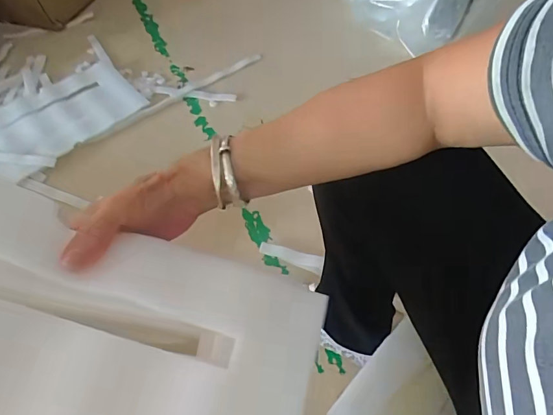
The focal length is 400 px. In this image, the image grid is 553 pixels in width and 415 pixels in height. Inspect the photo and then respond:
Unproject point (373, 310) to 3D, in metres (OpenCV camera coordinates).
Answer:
(0.126, 0.133, 0.518)

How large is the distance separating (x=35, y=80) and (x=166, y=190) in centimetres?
91.5

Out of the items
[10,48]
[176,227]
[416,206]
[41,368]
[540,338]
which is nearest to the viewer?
[540,338]

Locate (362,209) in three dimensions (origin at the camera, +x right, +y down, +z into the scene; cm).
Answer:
(9.5, 0.3, 44.1)

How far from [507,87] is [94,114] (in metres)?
0.891

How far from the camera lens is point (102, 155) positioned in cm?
85.2

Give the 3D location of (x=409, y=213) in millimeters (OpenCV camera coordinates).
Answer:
(143, 6, 431)

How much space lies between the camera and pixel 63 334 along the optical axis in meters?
0.248

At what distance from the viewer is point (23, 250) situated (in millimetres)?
241

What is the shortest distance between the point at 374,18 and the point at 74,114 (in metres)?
0.756

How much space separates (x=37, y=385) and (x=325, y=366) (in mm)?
471

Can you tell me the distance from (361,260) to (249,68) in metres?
0.722

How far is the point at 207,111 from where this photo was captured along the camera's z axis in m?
0.944

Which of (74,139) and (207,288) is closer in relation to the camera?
(207,288)

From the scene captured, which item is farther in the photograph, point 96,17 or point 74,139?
point 96,17

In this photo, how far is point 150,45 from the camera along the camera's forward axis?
1.075m

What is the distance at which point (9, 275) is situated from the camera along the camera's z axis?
9.25 inches

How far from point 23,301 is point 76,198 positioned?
63.2 centimetres

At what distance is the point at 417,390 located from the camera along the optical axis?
0.455m

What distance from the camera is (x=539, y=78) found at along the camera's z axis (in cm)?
19.2

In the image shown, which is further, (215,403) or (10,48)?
(10,48)

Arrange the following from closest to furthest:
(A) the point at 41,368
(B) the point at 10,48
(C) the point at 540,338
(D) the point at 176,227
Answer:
(C) the point at 540,338 → (A) the point at 41,368 → (D) the point at 176,227 → (B) the point at 10,48

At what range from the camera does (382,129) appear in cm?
28.3
